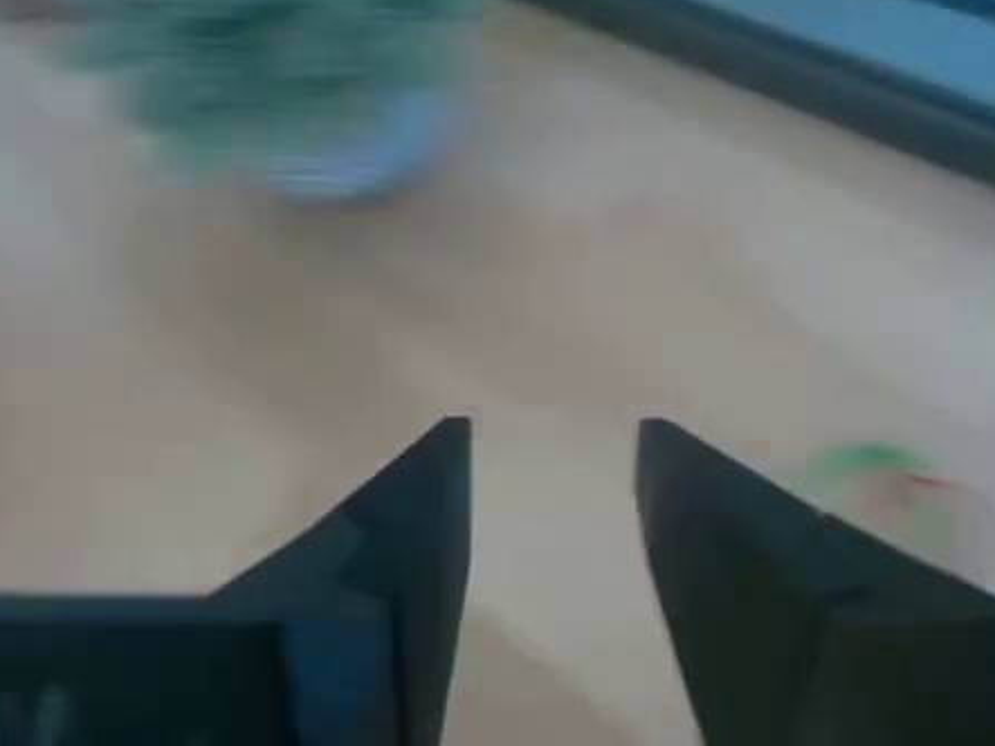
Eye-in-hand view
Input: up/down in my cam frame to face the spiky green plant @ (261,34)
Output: Up
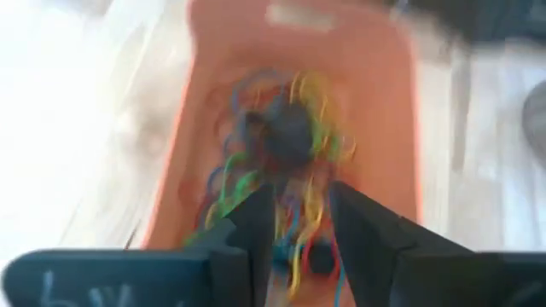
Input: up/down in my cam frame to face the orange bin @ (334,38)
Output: Up
